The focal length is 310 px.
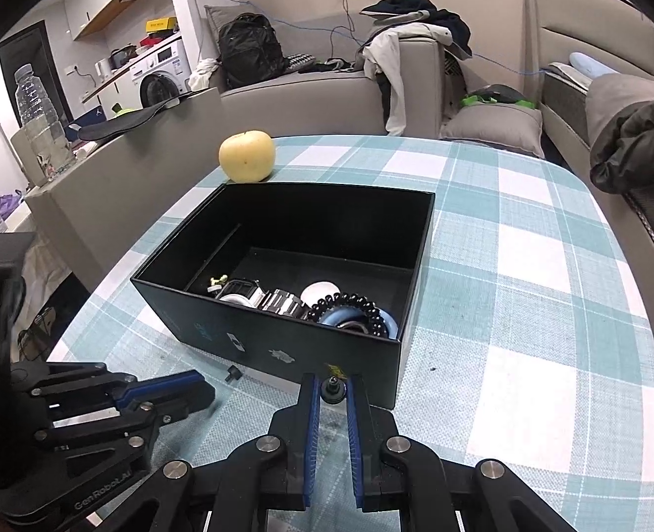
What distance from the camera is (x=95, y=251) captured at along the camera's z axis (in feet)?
1.158

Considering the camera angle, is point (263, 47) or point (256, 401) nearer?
point (256, 401)

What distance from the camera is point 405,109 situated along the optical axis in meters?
1.127

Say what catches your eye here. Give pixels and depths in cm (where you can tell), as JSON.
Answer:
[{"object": "water bottle", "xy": [39, 119]}, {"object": "yellow apple", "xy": [246, 156], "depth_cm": 35.5}, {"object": "white disc", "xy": [320, 291]}, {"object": "metal watch", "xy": [270, 301], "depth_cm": 20.5}, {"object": "black open box", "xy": [285, 342], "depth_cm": 14.3}, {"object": "small black stud", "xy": [233, 373], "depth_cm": 19.1}]

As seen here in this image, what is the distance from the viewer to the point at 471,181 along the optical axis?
0.334 metres

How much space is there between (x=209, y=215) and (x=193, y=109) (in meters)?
0.348

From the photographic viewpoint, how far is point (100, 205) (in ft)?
1.133

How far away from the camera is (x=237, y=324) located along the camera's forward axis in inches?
5.90

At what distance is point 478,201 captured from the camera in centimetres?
30.2

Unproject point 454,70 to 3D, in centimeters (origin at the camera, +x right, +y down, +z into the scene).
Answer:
(71.8, -117.4, 140.5)

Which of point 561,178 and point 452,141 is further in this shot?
point 452,141

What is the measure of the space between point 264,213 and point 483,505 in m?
0.243

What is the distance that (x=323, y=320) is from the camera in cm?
19.0

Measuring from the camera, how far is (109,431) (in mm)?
97

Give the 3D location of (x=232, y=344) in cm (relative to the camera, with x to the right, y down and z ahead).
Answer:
(-5.8, 4.7, 17.4)

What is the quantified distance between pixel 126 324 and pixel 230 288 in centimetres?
12.5

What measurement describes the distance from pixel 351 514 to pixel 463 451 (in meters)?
0.070

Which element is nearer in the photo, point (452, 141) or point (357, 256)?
point (357, 256)
